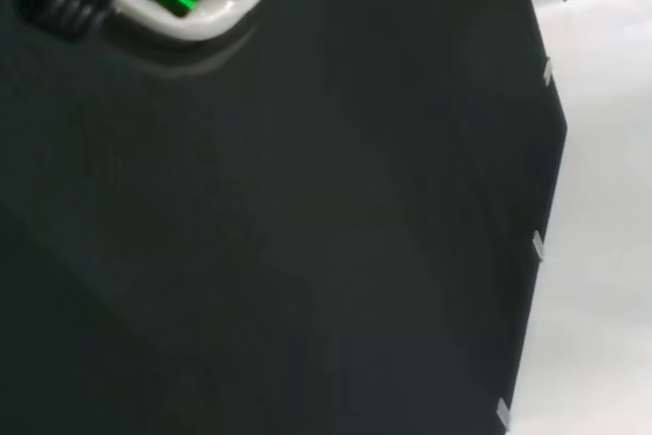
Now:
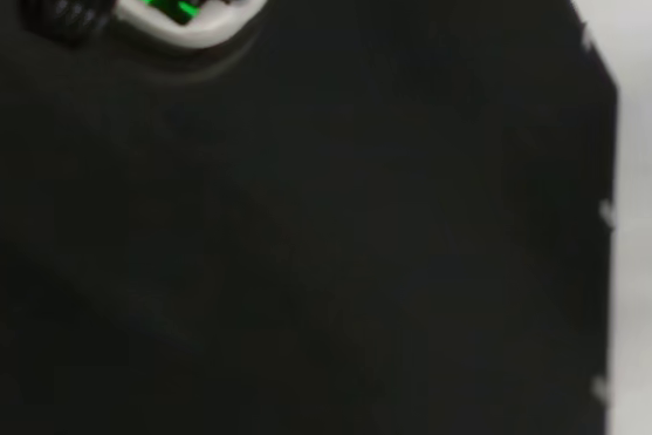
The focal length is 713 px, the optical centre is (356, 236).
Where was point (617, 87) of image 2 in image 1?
[564, 126]
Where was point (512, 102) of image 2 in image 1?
[470, 124]
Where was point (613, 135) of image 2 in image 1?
[554, 172]
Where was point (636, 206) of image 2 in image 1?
[563, 243]
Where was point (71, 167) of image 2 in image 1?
[43, 115]
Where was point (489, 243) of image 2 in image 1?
[428, 257]
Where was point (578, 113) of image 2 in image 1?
[527, 145]
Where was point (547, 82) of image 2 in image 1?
[504, 111]
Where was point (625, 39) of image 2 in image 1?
[580, 82]
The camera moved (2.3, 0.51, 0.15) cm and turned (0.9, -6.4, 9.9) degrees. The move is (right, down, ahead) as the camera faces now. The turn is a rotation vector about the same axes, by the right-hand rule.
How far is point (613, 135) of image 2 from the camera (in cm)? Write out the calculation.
Same point in image 1: (554, 172)
Lens distortion: small
Without the rotation = (554, 172) rotated by (-0.9, 6.4, -9.9) degrees = (628, 140)
Parallax in x = 628 − 613 = 15 px
Pixels from centre = 628 − 356 = 272 px
Depth = (focal length × move right − pixels from centre × move ahead) ÷ parallax = (713 × 2.3 − 272 × 0.15) ÷ 15 = (1639.9 − 40.8) ÷ 15 = 1599.1 ÷ 15 = 106.6 cm
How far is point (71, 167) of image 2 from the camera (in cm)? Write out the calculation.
Same point in image 1: (43, 115)
Lens distortion: small
Without the rotation = (43, 115) rotated by (-0.9, 6.4, -9.9) degrees = (120, 178)
Parallax in x = 120 − 71 = 49 px
Pixels from centre = 120 − 356 = -236 px
Depth = (focal length × move right − pixels from centre × move ahead) ÷ parallax = (713 × 2.3 − (-236) × 0.15) ÷ 49 = (1639.9 − (-35.4)) ÷ 49 = 1675.3 ÷ 49 = 34.2 cm
